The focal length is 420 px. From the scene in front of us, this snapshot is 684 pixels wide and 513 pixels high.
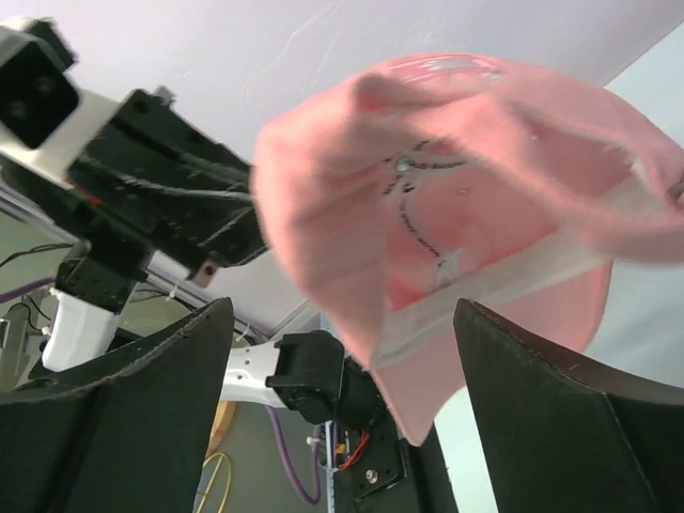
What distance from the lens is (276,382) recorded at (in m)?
0.444

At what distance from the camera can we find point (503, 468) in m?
0.104

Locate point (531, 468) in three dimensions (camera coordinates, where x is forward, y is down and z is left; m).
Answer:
(0.088, 0.045, -0.039)

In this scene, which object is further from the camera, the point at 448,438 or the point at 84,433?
the point at 448,438

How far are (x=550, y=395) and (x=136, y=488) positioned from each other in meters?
0.083

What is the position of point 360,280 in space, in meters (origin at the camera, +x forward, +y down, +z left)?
(0.165, 0.008, -0.005)

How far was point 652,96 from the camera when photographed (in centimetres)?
48.2

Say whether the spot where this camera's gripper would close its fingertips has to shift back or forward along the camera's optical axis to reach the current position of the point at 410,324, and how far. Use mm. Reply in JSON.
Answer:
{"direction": "forward", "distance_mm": 40}

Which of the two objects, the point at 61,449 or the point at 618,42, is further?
the point at 618,42

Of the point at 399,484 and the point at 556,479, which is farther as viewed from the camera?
the point at 399,484

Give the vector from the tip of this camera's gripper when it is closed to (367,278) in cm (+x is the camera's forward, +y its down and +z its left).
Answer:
(1.6, -0.9, -0.9)

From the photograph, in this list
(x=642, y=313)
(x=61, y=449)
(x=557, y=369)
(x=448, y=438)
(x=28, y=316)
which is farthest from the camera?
(x=28, y=316)

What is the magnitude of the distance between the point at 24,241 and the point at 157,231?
635 mm

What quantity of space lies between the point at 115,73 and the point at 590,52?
2.164 feet

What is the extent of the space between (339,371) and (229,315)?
337 millimetres

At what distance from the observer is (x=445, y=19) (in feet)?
1.804

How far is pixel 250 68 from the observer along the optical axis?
0.570m

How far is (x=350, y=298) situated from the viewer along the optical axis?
6.68 inches

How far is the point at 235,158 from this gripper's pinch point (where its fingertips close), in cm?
10.9

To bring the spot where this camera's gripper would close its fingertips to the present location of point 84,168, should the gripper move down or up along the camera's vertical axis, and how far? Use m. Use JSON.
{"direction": "up", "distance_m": 0.063}

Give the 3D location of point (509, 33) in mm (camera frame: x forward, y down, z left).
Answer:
(565, -308, -221)

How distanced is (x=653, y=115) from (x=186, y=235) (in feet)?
1.693

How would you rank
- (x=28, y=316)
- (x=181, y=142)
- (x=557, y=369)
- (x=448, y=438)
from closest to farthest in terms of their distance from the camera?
(x=557, y=369) → (x=181, y=142) → (x=448, y=438) → (x=28, y=316)

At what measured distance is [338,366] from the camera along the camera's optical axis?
46.7 centimetres

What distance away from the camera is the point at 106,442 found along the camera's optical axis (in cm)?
7.2

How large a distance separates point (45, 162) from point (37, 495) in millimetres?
203

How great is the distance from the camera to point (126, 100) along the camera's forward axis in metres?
0.214
